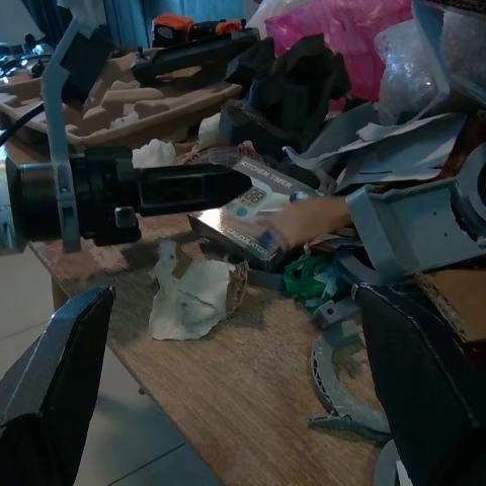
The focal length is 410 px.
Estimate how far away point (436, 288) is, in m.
0.201
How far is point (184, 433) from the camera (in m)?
0.190
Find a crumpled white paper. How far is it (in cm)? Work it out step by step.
Position in the image: (192, 294)
Endpoints: (158, 288), (236, 309)
Size in pixels = sqrt((236 - 158)**2 + (309 - 288)**2) = 81 px
Real size ~ 5.2 cm
Depth = focal length * real size / size in pixels = 410 * 5.2 / 81 = 26.3 cm
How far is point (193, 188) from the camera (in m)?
0.264
